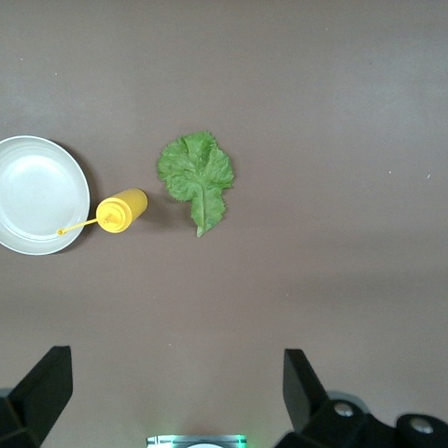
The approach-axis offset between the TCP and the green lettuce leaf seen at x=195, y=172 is forty-four centimetres.
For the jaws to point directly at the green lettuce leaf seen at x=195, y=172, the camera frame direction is up.
